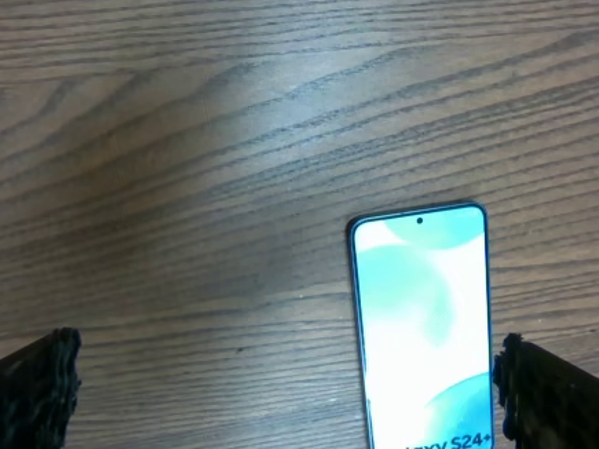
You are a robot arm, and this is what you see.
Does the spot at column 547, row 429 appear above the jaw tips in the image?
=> no
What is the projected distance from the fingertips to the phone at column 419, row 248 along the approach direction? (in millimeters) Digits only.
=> 132
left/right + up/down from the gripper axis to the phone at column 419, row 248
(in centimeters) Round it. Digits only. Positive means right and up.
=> (7, -5)
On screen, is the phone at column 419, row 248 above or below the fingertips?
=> above
